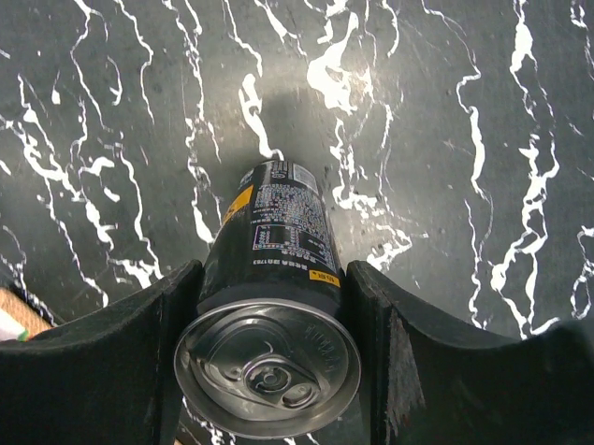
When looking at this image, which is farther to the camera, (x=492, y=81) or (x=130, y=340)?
(x=492, y=81)

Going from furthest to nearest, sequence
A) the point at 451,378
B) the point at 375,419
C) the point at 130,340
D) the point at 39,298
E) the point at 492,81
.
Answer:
1. the point at 39,298
2. the point at 492,81
3. the point at 375,419
4. the point at 130,340
5. the point at 451,378

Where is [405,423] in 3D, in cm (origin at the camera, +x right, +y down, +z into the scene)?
(2.5, 4.6, 8.3)

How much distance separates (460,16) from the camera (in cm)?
22.9

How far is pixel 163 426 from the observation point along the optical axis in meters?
0.100

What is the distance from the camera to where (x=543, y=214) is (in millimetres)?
268

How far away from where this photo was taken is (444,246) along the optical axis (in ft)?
0.888

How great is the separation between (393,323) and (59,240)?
25.1 cm

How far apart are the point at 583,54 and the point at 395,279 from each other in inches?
7.59

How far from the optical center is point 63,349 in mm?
59

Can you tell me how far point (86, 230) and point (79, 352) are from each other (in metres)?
0.223

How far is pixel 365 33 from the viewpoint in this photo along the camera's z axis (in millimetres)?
229

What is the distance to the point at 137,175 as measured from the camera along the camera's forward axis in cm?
24.5

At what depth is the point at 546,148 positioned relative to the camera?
0.834ft

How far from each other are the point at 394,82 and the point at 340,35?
4.5 cm

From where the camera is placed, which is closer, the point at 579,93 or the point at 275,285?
the point at 275,285

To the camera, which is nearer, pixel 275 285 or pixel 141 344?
pixel 141 344

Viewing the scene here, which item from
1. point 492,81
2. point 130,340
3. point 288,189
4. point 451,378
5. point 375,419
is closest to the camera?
point 451,378

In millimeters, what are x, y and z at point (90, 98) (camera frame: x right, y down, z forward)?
(-131, -78, 231)

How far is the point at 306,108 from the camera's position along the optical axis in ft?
0.785

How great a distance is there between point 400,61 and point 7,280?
31.1 cm

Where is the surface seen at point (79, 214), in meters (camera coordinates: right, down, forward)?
(-0.149, -0.005, 0.251)

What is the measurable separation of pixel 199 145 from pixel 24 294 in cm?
17.0
